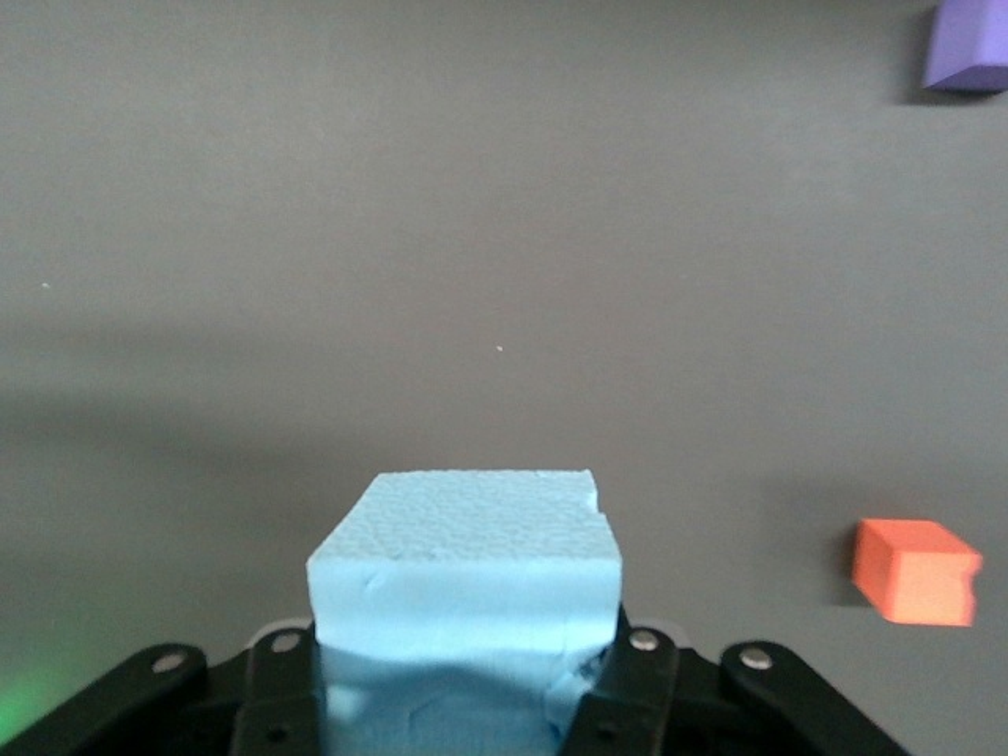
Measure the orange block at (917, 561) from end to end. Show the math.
True size ≈ 8.5 cm
Endpoints: (914, 622), (920, 519)
Size in pixels = sqrt((920 - 914)^2 + (622 - 519)^2) = 103 px
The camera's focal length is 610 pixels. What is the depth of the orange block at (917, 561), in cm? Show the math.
Distance = focal length * true size / size in pixels = 610 * 8.5 / 103 = 50.3 cm
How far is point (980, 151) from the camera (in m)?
0.464
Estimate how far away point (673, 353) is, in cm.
51.3
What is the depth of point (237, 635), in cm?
60.0
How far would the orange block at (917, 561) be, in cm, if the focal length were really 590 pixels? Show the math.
Distance = focal length * true size / size in pixels = 590 * 8.5 / 103 = 48.7 cm
